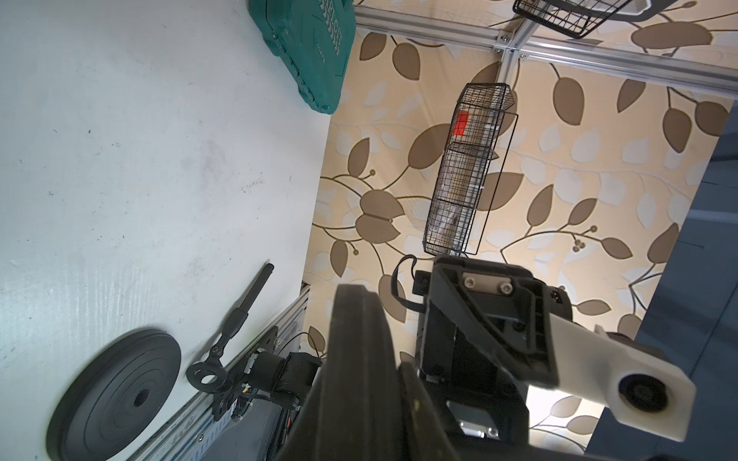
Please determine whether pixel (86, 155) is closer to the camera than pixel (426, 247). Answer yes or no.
yes
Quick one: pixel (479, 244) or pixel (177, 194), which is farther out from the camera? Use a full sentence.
Between pixel (479, 244) and pixel (177, 194), the one that lies farther from the camera is pixel (479, 244).
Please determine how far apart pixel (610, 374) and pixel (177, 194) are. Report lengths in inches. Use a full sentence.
The direct distance between pixel (610, 374) and pixel (177, 194) works out to 15.6in.
